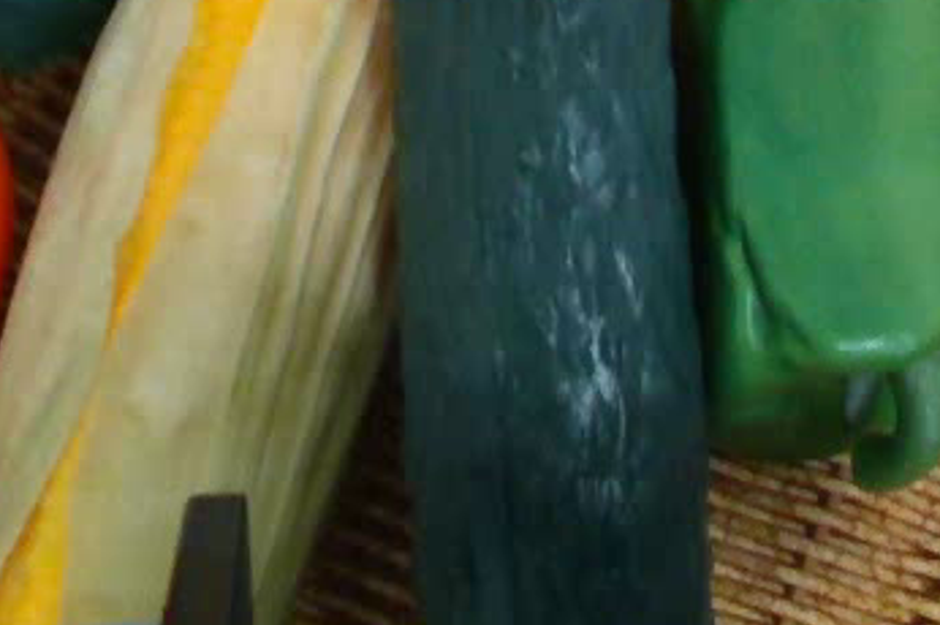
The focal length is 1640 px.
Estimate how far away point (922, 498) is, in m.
0.259
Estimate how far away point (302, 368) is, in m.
0.210
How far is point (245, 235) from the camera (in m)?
0.207
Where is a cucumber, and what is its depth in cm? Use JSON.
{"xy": [544, 243], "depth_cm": 19.3}
